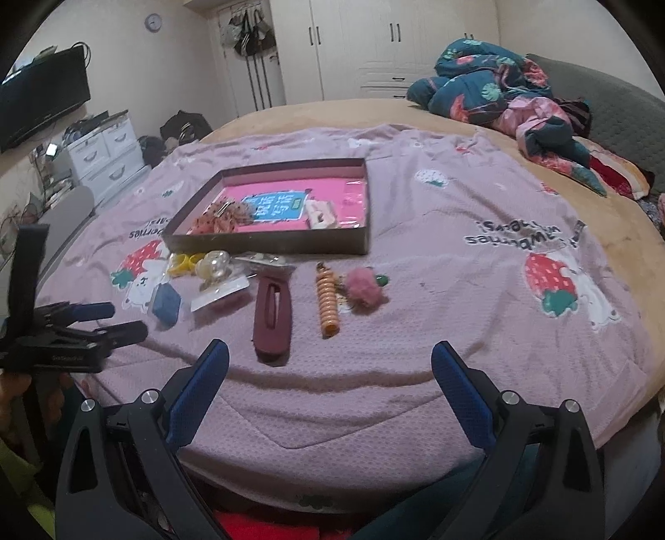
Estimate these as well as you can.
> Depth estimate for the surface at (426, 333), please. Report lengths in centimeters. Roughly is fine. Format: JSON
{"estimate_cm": 21}
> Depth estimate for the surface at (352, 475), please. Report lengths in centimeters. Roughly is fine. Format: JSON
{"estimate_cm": 15}
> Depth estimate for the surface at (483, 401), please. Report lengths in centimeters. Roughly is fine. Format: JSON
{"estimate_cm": 7}
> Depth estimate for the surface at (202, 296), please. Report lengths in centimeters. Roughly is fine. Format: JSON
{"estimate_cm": 25}
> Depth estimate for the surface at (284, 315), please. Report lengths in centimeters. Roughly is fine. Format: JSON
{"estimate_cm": 23}
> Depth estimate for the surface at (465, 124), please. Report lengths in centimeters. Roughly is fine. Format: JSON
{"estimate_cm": 87}
